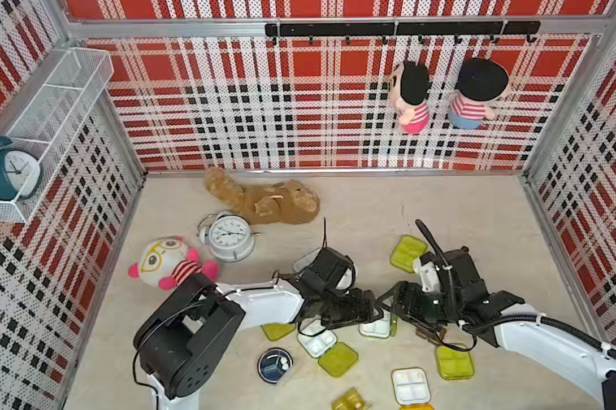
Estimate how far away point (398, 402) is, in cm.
82.0
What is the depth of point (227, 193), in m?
1.037
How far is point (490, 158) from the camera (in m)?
1.251
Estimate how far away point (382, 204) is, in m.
1.160
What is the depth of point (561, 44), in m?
0.958
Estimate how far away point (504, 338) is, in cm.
60.1
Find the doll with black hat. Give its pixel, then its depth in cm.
(481, 81), 94.3 cm
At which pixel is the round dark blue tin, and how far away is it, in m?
(275, 365), 0.868 m
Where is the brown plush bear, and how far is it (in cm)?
(291, 203), 103.9 cm
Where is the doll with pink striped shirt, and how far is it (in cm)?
(411, 84), 97.1 cm
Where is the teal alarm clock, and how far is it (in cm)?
(18, 173), 66.0 cm
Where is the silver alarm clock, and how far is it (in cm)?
(229, 236), 104.7 cm
